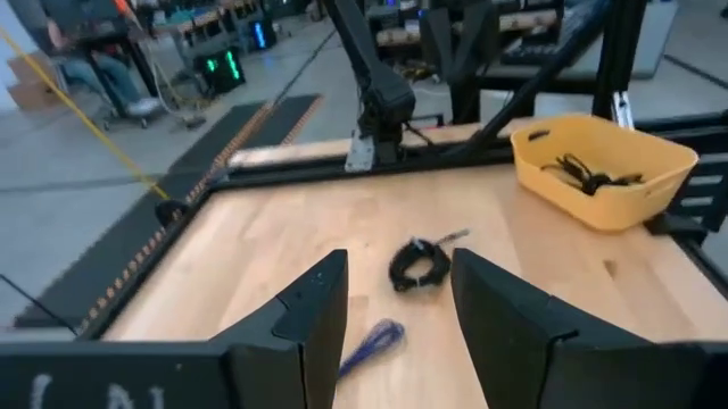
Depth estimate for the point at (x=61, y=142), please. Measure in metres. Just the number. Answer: 4.12
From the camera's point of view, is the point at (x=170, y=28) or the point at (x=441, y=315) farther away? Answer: point at (x=170, y=28)
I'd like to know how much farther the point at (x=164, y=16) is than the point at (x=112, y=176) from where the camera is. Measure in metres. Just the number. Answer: 1.51
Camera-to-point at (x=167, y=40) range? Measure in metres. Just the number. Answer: 4.50
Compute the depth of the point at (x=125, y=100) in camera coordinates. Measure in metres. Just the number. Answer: 4.21
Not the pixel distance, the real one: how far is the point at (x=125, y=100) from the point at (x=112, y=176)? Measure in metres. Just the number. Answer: 1.62
